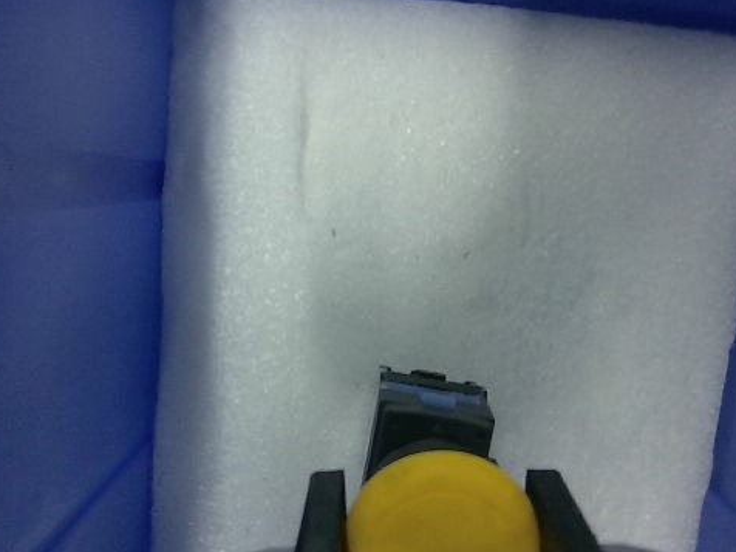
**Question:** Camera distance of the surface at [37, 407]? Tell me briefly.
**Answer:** Roughly 0.149 meters.

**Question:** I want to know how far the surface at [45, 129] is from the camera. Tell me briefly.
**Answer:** Roughly 0.140 meters from the viewpoint.

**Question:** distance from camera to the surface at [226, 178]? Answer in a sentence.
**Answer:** The surface at [226, 178] sits about 0.206 meters away.

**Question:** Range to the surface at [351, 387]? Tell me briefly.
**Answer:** 0.213 meters, roughly.

